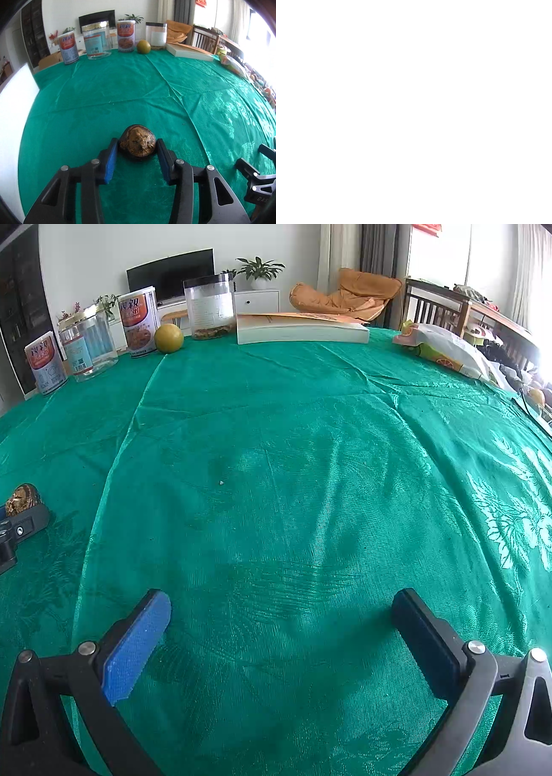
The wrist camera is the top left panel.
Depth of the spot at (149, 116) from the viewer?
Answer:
153 mm
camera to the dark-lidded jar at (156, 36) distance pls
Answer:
312 mm
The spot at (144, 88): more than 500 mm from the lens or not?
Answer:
no
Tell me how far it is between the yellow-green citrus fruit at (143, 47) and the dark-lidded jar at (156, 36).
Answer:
84 mm
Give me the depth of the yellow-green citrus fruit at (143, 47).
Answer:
299 mm
